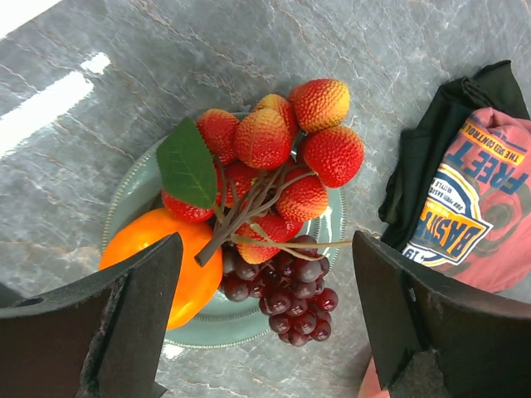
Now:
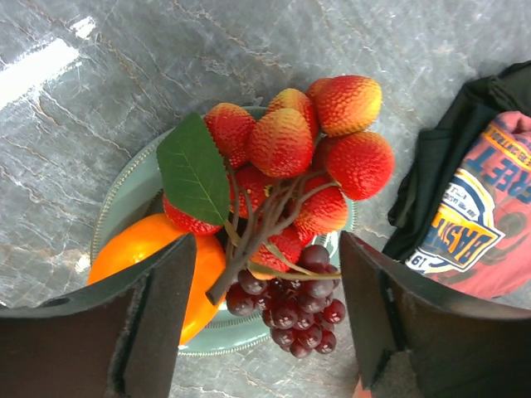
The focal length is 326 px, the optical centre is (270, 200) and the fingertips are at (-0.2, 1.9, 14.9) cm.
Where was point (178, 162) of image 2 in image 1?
[174, 158]
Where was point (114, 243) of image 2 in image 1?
[121, 234]
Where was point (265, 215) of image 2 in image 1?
[249, 199]
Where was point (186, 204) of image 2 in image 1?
[180, 192]
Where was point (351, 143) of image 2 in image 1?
[324, 136]
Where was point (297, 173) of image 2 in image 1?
[277, 164]
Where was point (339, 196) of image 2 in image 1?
[318, 184]
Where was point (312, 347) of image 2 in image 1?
[307, 333]
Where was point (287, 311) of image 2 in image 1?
[280, 297]
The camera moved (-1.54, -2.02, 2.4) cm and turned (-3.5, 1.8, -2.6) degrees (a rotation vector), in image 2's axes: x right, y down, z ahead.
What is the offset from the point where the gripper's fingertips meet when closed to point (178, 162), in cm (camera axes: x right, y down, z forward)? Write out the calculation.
In image 1: (174, 158)
Lens distortion: small
Corrected for the turn = (174, 158) rotated by (3.5, -1.8, 2.6) degrees = (164, 132)
Shift in y = 132 - 162 = -30 px
Pixels from centre = 132 - 200 = -68 px
Depth = (focal length * move down - pixels from centre * move ahead) / shift = (326 * (-2.02) - (-68) * 2.4) / (-30) = (-658.52 - (-163.2)) / (-30) = -495.32 / (-30) = 16.5 cm
Right of the camera = (x - centre x) * depth / focal length = (178 - 270) * 16.5 / 326 = -4.7 cm
Down from the camera = (y - centre y) * depth / focal length = (162 - 200) * 16.5 / 326 = -1.9 cm
From the fingertips = (right, down, depth) - fingertips = (-4.7, -1.9, 16.5) - (-0.2, 1.9, 14.9) = (-4.5, -3.8, 1.6) cm
Would closing now pinch that exact spot? no
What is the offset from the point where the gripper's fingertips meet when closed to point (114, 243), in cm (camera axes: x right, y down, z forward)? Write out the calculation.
In image 1: (121, 234)
Lens distortion: small
Corrected for the turn = (121, 234) rotated by (3.5, -1.8, 2.6) degrees = (108, 207)
Shift in y = 207 - 243 = -36 px
Pixels from centre = 207 - 200 = 7 px
Depth = (focal length * move down - pixels from centre * move ahead) / shift = (326 * (-2.02) - 7 * 2.4) / (-36) = (-658.52 - 16.8) / (-36) = -675.32 / (-36) = 18.8 cm
Right of the camera = (x - centre x) * depth / focal length = (114 - 270) * 18.8 / 326 = -9.0 cm
Down from the camera = (y - centre y) * depth / focal length = (243 - 200) * 18.8 / 326 = 2.5 cm
From the fingertips = (right, down, depth) - fingertips = (-9.0, 2.5, 18.8) - (-0.2, 1.9, 14.9) = (-8.8, 0.6, 3.9) cm
Would closing now pinch that exact spot? no
